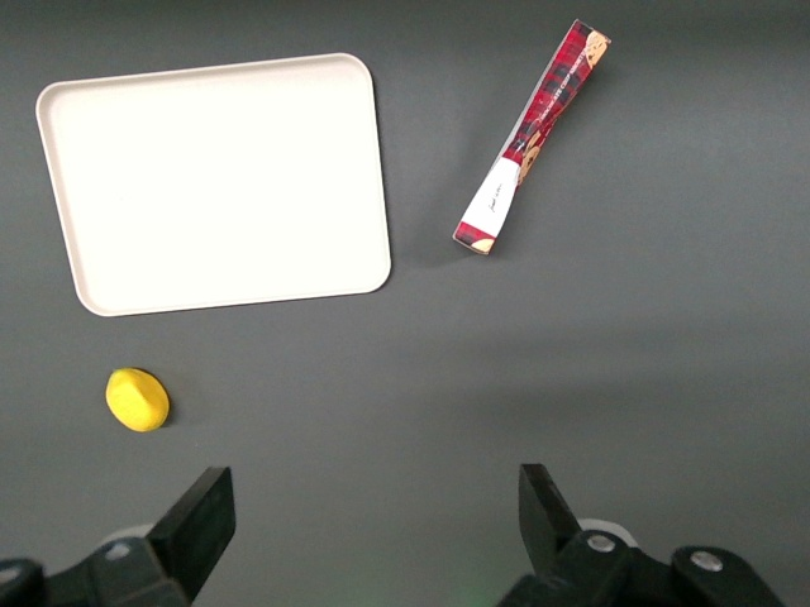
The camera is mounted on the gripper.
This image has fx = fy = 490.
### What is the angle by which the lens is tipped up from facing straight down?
10 deg.

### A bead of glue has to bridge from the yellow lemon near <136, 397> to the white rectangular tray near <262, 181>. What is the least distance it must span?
6 cm.

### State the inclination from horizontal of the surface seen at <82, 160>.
1 deg.

